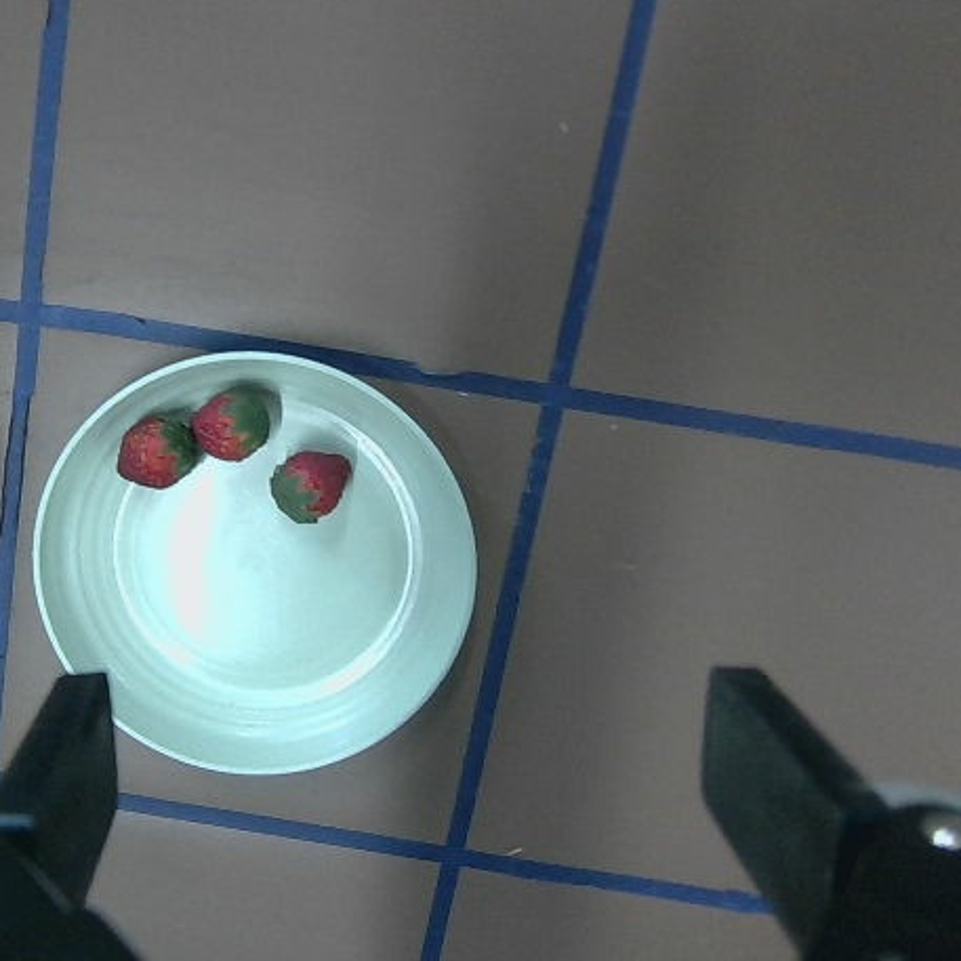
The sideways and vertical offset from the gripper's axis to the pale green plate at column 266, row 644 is 5.1cm left and 11.3cm down.
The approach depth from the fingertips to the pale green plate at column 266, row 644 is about 28.6cm.
